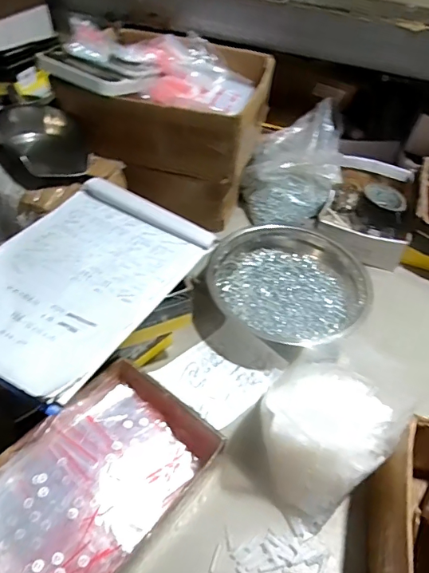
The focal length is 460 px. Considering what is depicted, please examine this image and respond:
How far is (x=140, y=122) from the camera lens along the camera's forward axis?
0.79 meters

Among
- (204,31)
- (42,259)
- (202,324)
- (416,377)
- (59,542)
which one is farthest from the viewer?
(204,31)

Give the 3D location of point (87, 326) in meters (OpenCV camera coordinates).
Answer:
(-0.141, 0.044, 0.512)

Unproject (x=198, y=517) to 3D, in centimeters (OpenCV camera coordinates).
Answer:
(-1.9, 26.7, 53.2)

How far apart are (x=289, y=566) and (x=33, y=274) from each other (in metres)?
0.44

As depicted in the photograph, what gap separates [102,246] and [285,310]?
307mm

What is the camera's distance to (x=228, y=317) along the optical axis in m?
0.70

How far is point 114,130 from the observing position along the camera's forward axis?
801 millimetres

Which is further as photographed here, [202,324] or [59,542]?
[202,324]

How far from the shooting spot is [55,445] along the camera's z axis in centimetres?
53.3

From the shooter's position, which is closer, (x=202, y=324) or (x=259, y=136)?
(x=202, y=324)

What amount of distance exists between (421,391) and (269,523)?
38.5cm

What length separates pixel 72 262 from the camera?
574mm

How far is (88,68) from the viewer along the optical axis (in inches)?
28.55

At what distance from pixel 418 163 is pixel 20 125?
73.2 cm

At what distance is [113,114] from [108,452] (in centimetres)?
55.0

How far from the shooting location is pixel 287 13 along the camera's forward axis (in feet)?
2.68

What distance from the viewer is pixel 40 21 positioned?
34.79 inches

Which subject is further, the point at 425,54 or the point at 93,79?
the point at 425,54

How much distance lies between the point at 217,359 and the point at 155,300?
18.9 cm

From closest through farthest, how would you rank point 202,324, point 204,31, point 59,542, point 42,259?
point 59,542 < point 42,259 < point 202,324 < point 204,31

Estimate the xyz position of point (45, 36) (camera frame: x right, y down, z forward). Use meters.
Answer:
(-0.334, -0.494, 0.910)

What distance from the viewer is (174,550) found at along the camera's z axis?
508mm
